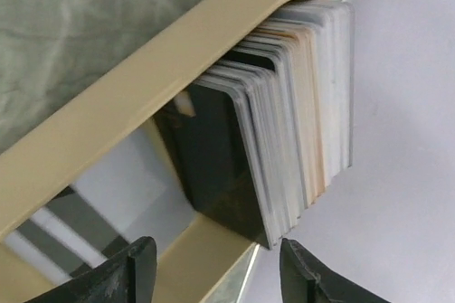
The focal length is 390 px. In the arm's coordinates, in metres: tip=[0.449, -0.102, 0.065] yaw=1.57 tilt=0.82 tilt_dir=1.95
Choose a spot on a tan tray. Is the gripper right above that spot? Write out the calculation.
Tan tray: at (56, 160)
Spot straight below the gripper: (139, 191)
Offset right in the image ≈ -0.039 m
Offset up in the image ≈ 0.041 m
Image right, in the arm's axes = (cos(yaw), sin(yaw)) = (cos(1.57), sin(1.57)) = (0.001, 1.000)
Image up, in the arm's axes = (-sin(yaw), cos(yaw)) = (-1.000, 0.001)
Move = offset right × image right + offset up × image up = -0.039 × (0.001, 1.000) + 0.041 × (-1.000, 0.001) = (-0.041, -0.039) m
Goal = tip + move = (0.449, -0.102) + (-0.041, -0.039) = (0.408, -0.141) m
Length of the move = √((-0.041)² + (-0.039)²) = 0.057 m
Lined up (within 0.02 m)? 0.057 ≥ 0.02, so no
